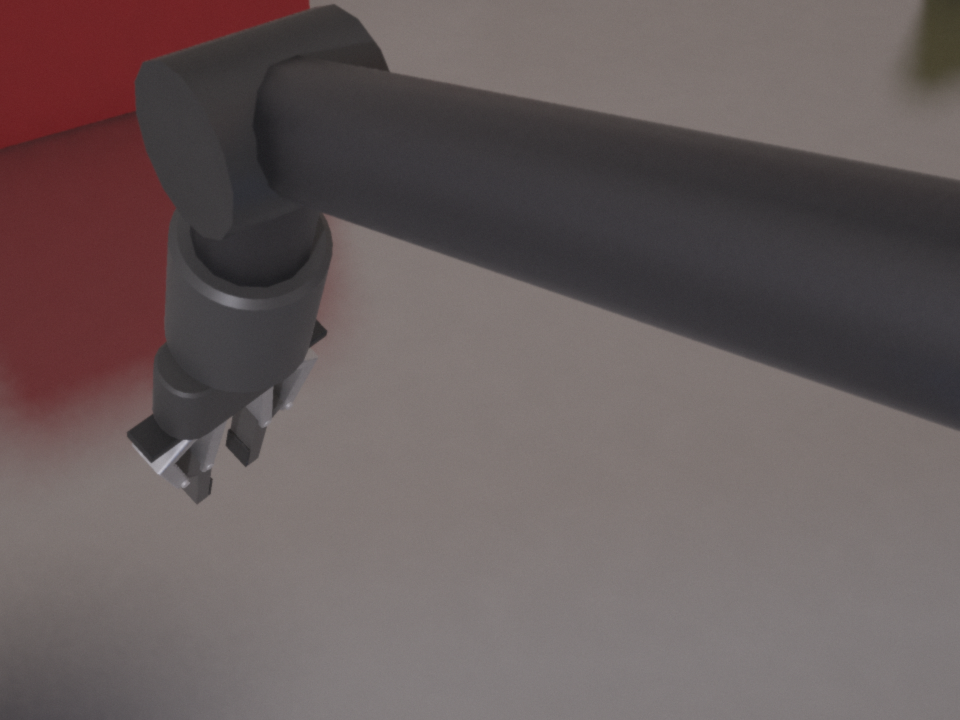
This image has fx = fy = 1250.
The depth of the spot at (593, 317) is 2.06 m.
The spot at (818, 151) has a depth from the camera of 2.47 m.
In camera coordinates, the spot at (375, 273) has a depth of 2.13 m.
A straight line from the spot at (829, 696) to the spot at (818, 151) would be 1.28 m long.
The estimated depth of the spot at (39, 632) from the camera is 1.55 m.
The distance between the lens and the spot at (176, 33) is 2.47 m.
